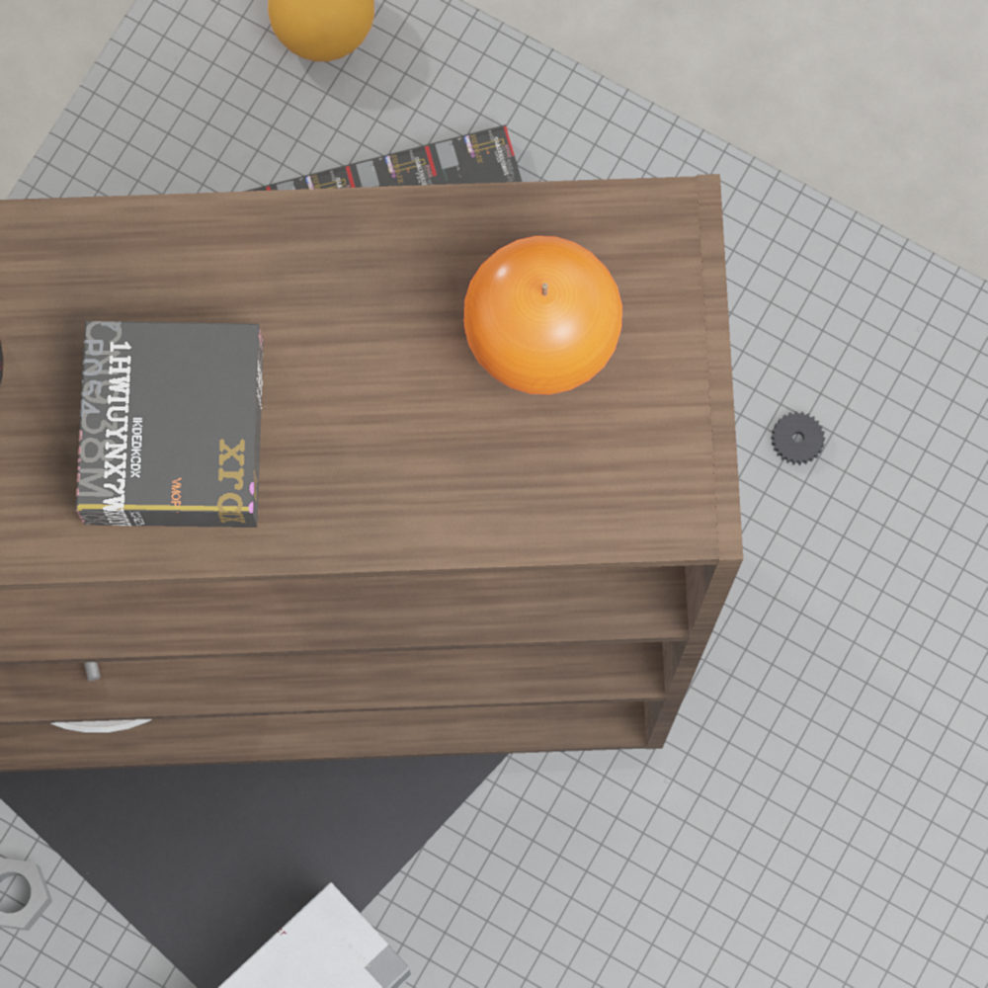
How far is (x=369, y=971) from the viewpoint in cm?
160.5

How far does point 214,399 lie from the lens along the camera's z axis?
1.187 m

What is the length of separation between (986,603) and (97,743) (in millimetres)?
544

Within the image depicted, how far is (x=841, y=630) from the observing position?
173.4 cm

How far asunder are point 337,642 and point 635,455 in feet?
0.735

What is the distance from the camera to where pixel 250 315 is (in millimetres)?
1226

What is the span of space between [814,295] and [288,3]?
0.375 metres

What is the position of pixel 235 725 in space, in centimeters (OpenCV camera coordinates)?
(-15.5, 13.9, 170.7)

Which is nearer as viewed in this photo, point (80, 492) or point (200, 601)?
point (80, 492)

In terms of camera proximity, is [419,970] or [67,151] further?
[67,151]

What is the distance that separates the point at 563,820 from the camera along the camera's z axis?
1.706 meters

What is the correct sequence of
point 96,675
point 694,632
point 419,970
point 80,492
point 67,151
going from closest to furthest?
1. point 80,492
2. point 694,632
3. point 96,675
4. point 419,970
5. point 67,151

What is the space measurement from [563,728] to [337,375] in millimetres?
536

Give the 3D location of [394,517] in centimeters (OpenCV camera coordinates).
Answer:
(-4.2, 1.0, 120.5)

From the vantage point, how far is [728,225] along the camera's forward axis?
5.890 feet

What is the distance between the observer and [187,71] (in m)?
1.817

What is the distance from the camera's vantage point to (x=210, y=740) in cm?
170.5
